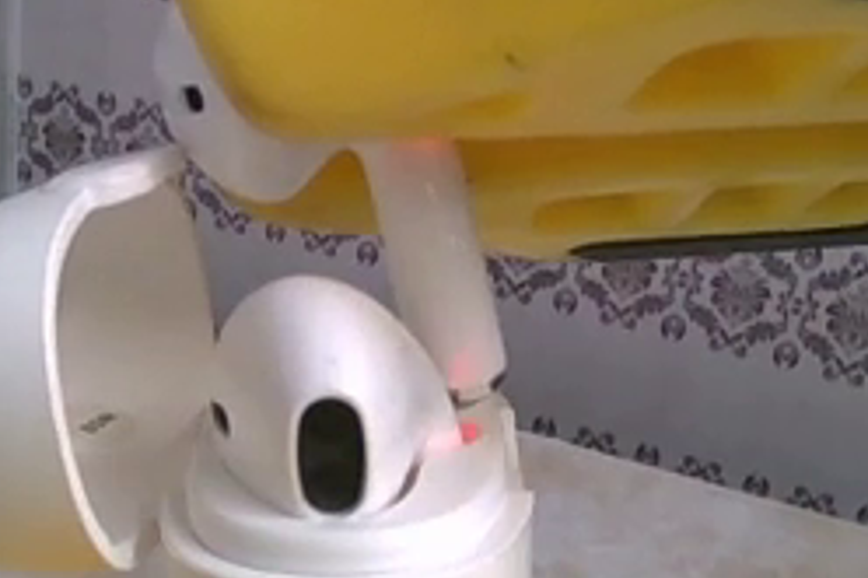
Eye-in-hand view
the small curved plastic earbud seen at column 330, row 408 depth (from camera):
71 mm
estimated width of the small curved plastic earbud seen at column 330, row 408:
14 mm
